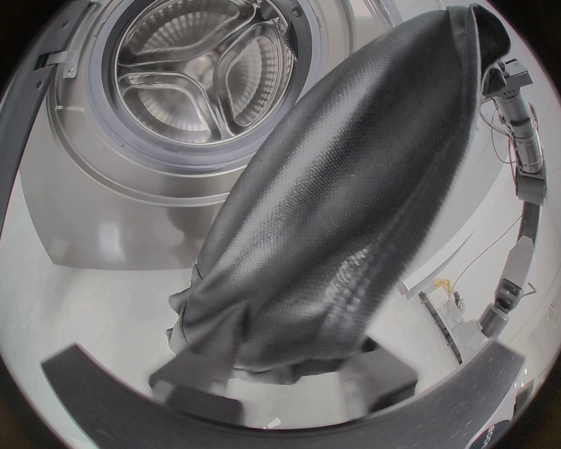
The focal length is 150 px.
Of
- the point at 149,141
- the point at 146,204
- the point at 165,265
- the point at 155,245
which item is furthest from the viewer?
the point at 165,265

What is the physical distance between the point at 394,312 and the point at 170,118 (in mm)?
1677

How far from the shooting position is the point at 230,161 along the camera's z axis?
0.746 ft

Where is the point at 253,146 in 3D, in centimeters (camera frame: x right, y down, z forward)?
(-4.4, -12.8, 23.1)

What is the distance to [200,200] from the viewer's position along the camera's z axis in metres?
0.247

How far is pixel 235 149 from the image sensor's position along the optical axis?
0.729ft

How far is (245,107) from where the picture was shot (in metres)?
0.414

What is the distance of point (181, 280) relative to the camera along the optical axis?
1.140 ft

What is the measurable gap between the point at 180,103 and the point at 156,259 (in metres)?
0.416

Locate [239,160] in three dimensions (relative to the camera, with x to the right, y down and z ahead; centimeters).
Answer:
(-6.7, -10.5, 23.5)

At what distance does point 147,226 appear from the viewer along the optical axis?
22.1 cm

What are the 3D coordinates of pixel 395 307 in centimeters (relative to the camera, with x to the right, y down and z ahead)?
(97.4, 70.4, 98.6)

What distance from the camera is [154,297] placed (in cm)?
27.4

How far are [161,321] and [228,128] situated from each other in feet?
1.889

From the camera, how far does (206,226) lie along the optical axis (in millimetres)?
299

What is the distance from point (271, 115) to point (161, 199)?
242 mm

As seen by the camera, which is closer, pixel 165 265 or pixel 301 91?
pixel 301 91

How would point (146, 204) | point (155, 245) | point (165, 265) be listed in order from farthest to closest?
point (165, 265) → point (155, 245) → point (146, 204)

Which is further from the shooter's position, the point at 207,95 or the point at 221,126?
the point at 221,126

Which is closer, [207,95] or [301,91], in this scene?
[301,91]

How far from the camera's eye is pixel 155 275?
30.9 cm

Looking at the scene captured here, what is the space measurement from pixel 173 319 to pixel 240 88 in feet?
2.138

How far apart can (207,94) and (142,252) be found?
0.444 metres
